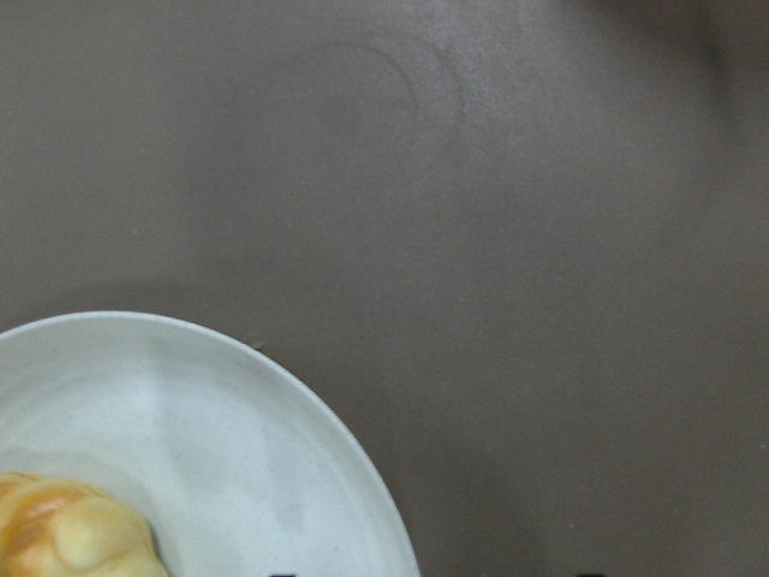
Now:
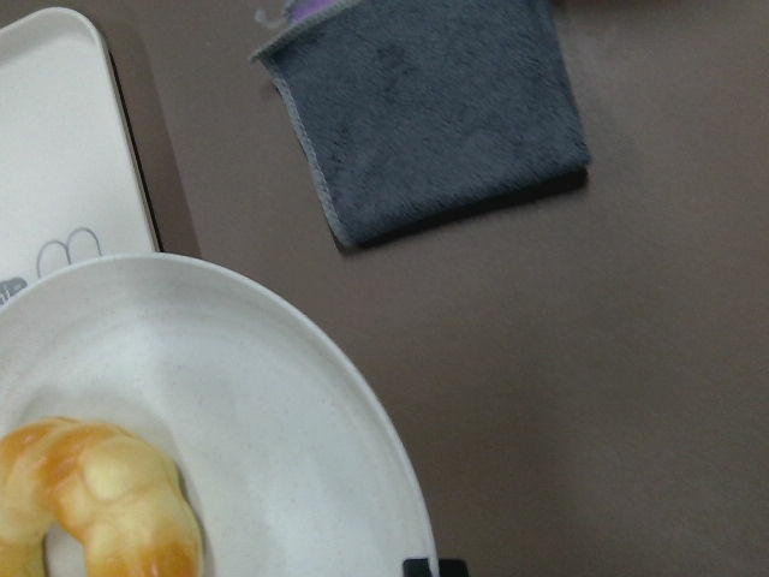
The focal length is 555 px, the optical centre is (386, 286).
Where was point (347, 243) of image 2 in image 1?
out of view
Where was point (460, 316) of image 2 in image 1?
out of view
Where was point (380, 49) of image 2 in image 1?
out of view
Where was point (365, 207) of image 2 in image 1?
out of view
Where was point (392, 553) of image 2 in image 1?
out of view
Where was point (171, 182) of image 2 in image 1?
out of view
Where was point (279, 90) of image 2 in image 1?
out of view
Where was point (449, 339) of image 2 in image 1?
out of view
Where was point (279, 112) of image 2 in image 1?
out of view
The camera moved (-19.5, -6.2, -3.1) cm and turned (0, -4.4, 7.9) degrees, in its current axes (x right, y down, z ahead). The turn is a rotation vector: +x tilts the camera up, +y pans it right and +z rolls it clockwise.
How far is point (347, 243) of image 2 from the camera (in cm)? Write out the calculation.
Match in image 1: out of view, so can't triangulate
Estimated depth ~ 26.9 cm
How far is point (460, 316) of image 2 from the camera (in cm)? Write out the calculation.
Match in image 1: out of view, so can't triangulate
Estimated depth ~ 26.3 cm
